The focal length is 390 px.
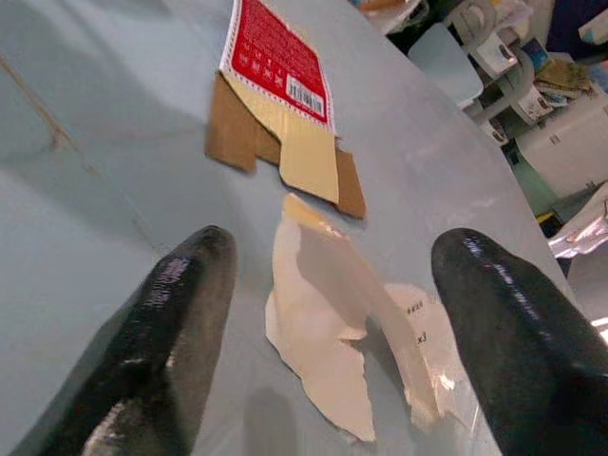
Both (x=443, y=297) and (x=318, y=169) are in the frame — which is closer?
(x=443, y=297)

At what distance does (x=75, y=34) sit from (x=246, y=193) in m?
0.09

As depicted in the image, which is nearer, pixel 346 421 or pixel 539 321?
pixel 539 321

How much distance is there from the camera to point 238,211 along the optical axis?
162 mm

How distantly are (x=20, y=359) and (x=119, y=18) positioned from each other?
0.15 metres

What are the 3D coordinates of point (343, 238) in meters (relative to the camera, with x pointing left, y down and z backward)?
(-0.021, 0.009, -0.197)

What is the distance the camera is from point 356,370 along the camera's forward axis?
0.535 feet

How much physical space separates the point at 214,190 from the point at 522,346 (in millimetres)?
123

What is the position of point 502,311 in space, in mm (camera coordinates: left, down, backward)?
(-37, 16, -71)

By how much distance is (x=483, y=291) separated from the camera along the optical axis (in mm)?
77

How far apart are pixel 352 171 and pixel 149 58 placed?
137 millimetres

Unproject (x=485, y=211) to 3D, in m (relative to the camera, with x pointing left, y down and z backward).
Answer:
(-0.205, -0.012, -0.430)

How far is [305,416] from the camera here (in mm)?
136

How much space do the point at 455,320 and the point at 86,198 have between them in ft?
0.36

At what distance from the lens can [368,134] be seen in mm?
306

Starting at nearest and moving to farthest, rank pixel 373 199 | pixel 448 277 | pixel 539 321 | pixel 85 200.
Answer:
pixel 539 321
pixel 448 277
pixel 85 200
pixel 373 199

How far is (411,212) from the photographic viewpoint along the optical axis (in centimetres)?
29.2

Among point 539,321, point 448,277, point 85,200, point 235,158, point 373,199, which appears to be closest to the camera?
point 539,321

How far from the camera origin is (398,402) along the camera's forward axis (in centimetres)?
17.3

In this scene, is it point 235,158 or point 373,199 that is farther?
point 373,199

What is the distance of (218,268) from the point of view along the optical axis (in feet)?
0.27

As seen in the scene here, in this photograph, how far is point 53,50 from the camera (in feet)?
0.46

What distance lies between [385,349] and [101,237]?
133 mm
